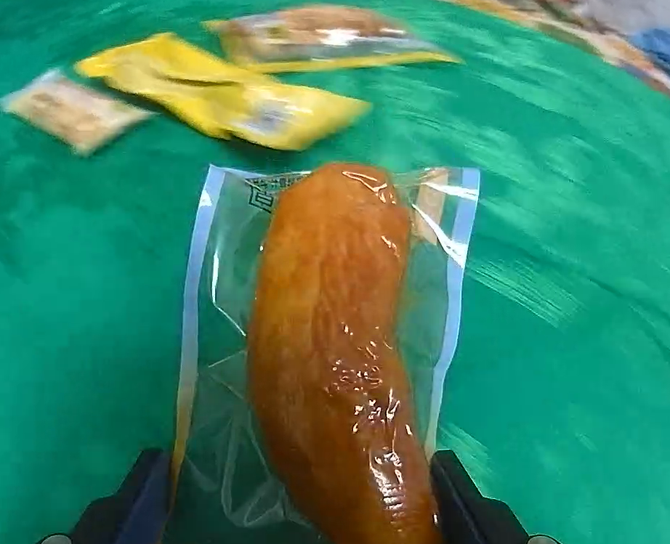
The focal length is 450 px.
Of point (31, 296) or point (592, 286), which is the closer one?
point (31, 296)

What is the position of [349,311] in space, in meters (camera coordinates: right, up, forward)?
(0.003, -0.008, 0.097)

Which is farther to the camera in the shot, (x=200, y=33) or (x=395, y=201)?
(x=200, y=33)

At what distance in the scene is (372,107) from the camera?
0.763 feet

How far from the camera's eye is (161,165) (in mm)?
188

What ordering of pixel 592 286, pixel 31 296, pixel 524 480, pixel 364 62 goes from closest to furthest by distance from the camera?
pixel 524 480 → pixel 31 296 → pixel 592 286 → pixel 364 62

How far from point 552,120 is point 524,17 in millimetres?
591

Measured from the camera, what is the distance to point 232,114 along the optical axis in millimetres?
188

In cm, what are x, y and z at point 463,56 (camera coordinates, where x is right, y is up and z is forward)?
(9.8, 16.5, 30.3)

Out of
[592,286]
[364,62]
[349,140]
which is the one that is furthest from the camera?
[364,62]

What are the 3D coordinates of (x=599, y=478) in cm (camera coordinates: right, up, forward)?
(9.2, -6.5, 12.1)

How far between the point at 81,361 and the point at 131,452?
3.7cm

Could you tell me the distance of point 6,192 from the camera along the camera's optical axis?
174 mm

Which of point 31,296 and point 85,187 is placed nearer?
point 31,296

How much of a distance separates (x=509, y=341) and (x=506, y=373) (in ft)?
0.043

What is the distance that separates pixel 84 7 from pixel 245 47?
0.266m

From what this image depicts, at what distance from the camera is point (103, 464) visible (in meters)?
0.108

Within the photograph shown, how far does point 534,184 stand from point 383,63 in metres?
0.127

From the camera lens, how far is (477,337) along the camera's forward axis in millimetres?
149

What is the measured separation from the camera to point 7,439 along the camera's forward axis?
4.19 inches

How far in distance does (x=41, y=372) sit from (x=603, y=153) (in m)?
0.319

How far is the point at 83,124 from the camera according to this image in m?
0.191

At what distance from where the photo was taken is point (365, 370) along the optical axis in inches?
3.59
